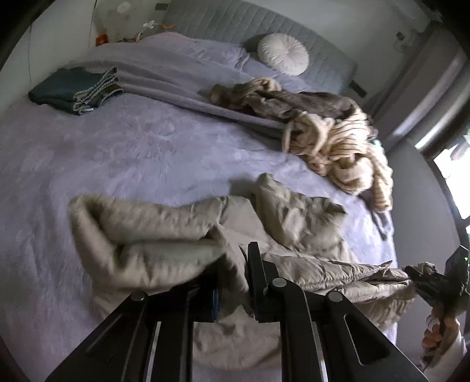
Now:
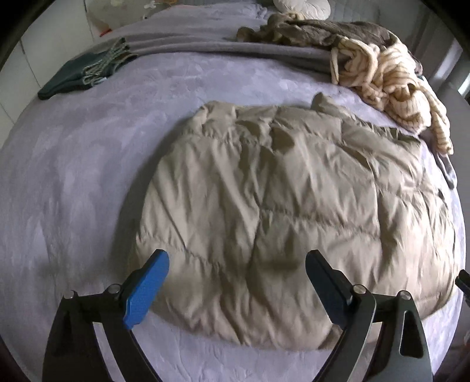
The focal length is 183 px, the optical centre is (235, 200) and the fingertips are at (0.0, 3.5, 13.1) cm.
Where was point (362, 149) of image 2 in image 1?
[283, 232]
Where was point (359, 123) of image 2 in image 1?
[290, 199]
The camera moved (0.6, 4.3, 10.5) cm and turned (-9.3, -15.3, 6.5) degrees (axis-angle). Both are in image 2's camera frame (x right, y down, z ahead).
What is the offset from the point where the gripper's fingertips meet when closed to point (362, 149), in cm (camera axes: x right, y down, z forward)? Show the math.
Same point in image 1: (283, 232)
Lens distortion: too large to triangulate
Estimated depth ≈ 18.7 cm
Right of the camera ≈ 16.3 cm
Down from the camera ≈ -6.5 cm
Offset = (right, down, depth) − fingertips = (16.3, -6.5, 18.7) − (0.0, 3.5, 13.1) = (16.3, -10.0, 5.6) cm
Would the fingertips close on that exact spot? no
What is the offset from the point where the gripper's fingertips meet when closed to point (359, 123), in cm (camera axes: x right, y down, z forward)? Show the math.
Same point in image 1: (290, 199)
Lens distortion: too large to triangulate
Estimated depth ≈ 22.1 cm
Right of the camera ≈ 19.5 cm
Down from the camera ≈ -12.2 cm
Offset = (right, down, depth) − fingertips = (19.5, -12.2, 22.1) − (0.0, 3.5, 13.1) = (19.5, -15.7, 9.0) cm
Would the fingertips close on that exact spot? no
